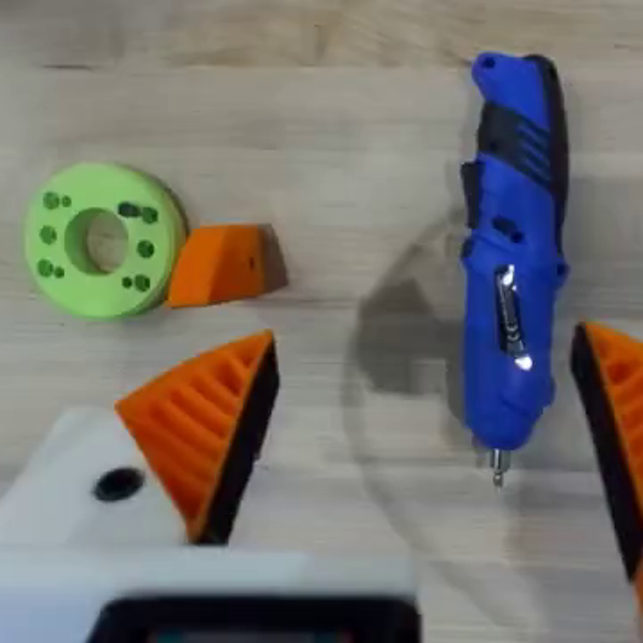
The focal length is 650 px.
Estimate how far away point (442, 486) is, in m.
0.38
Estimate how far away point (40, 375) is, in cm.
39.5
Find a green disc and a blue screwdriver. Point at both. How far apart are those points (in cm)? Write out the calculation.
Green disc: at (97, 188), depth ≈ 36.2 cm
Blue screwdriver: at (517, 175), depth ≈ 32.5 cm
Offset in the image plane ≈ 22.7 cm
Depth offset = 36.2 - 32.5 = 3.7 cm
Straight-line distance = √(offset in the image plane² + depth offset²) = √(22.7² + 3.7²) = 23.0 cm
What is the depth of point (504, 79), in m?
0.33
